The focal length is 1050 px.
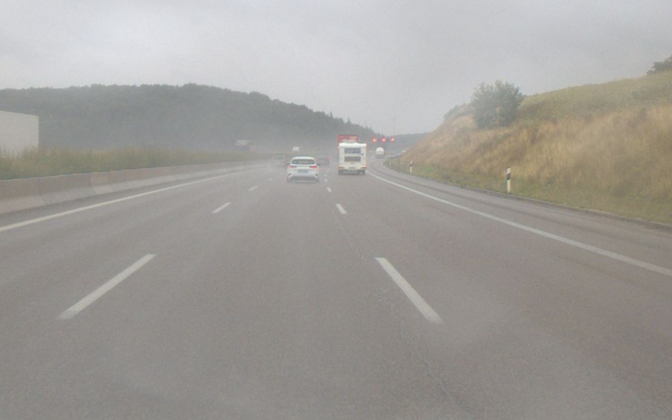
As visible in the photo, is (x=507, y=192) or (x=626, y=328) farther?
(x=507, y=192)

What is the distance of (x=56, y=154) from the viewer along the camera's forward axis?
3410 cm

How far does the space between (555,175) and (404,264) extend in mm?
35524

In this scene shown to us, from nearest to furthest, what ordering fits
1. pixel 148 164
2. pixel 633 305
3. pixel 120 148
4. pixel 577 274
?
1. pixel 633 305
2. pixel 577 274
3. pixel 120 148
4. pixel 148 164

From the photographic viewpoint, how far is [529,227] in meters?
23.2

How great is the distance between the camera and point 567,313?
10422 mm

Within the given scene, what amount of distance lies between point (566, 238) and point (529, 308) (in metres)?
9.62

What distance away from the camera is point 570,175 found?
4593 centimetres

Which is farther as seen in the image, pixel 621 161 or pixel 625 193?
pixel 621 161

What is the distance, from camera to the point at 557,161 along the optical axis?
51989 millimetres

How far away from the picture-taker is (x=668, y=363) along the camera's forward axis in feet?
26.4

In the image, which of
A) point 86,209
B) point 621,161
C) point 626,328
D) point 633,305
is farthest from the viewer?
point 621,161

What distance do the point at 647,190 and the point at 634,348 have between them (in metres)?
27.9

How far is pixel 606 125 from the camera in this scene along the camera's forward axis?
50.8 metres

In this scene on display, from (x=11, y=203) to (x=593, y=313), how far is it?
18.9m

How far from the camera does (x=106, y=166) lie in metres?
42.0

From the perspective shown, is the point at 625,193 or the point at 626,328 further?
the point at 625,193

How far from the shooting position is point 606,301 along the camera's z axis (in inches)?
452

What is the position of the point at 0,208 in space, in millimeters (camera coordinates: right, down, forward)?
(-7977, -41, 24711)

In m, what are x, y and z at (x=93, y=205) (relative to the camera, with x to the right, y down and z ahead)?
(-7.03, -0.11, 30.23)

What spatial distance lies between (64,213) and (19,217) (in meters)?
2.04

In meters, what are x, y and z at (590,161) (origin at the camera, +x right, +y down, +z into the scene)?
(10.96, -2.03, 45.53)

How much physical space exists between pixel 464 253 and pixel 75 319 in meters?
8.59
